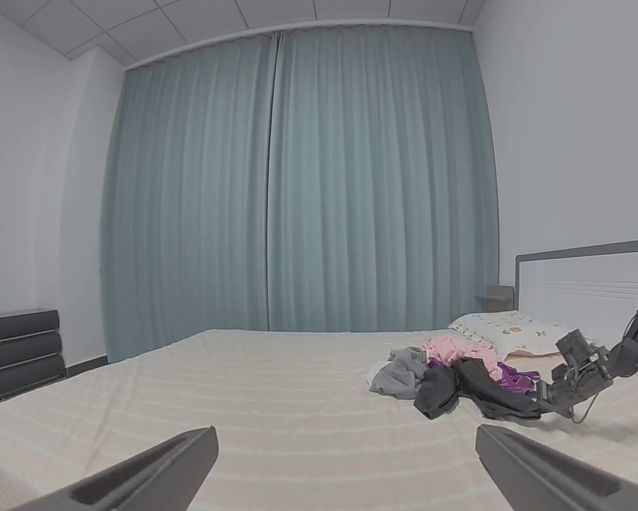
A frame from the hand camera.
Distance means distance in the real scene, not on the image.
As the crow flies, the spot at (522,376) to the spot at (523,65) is 1.83 metres.
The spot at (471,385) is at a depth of 0.61 metres.
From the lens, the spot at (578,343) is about 0.37 metres away.
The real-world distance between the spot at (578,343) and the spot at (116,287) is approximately 2.94 metres.
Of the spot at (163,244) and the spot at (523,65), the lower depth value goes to the spot at (523,65).
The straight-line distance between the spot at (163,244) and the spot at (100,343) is 1.12 metres.
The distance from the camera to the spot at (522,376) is 0.64 metres.
